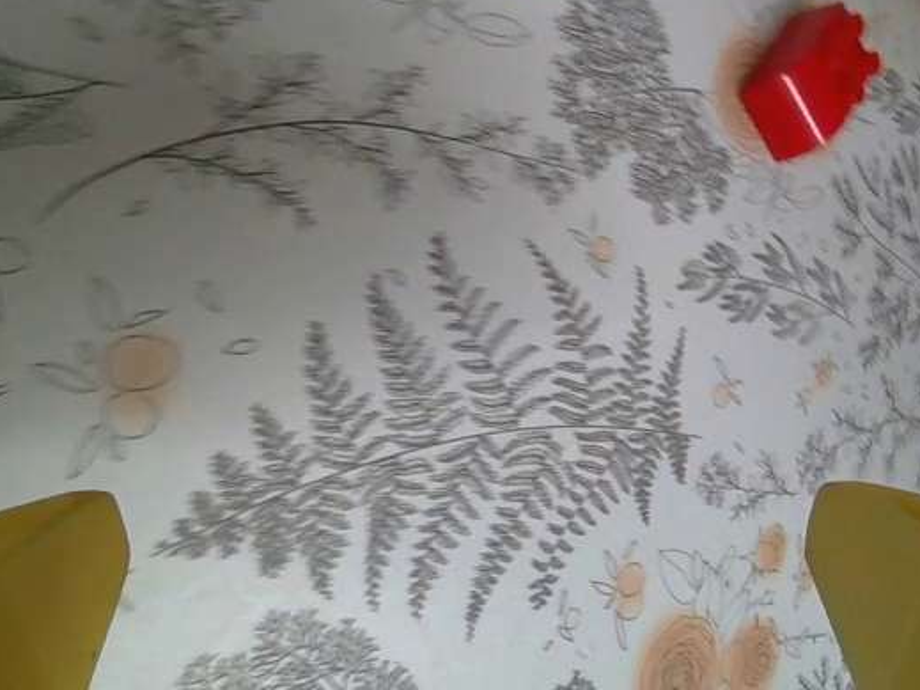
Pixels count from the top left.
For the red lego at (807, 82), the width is 3 cm.
